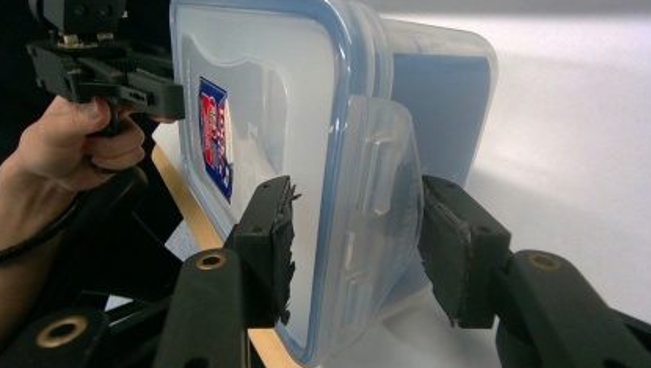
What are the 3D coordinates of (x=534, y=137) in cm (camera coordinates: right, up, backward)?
(9.9, 2.2, -16.0)

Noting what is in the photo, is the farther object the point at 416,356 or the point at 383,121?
the point at 416,356

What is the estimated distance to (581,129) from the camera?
0.149 m

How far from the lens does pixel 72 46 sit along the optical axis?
0.238 metres

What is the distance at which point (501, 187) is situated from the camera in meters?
0.159

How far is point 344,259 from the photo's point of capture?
8.9 cm

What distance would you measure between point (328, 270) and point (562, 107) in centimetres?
14.3

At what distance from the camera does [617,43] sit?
0.156 meters

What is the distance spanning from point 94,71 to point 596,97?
0.943 feet

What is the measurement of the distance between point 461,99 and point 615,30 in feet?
0.377

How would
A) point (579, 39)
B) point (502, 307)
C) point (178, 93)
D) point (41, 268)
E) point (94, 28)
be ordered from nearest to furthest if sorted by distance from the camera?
point (502, 307) → point (579, 39) → point (178, 93) → point (94, 28) → point (41, 268)

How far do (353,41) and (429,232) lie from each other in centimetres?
5.2

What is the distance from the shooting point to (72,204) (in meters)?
0.324

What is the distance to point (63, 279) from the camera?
0.344 metres

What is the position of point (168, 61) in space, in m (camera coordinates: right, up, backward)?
(-0.121, 0.095, -0.263)

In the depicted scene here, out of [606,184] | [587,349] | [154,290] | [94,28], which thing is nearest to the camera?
[587,349]

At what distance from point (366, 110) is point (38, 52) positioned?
267mm

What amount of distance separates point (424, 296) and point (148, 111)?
199 mm

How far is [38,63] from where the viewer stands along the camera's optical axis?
0.235 m

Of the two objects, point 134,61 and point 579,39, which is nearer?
point 579,39

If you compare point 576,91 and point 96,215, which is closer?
point 576,91

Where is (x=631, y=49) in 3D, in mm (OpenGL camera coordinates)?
(137, 60, -151)

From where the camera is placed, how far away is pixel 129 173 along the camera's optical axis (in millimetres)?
382
